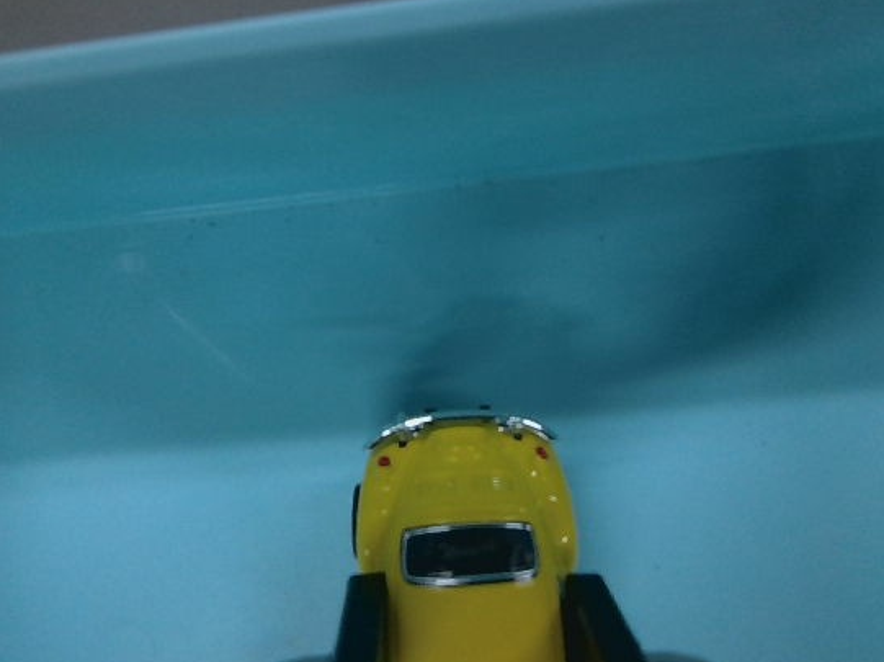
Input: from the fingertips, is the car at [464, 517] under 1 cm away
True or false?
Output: False.
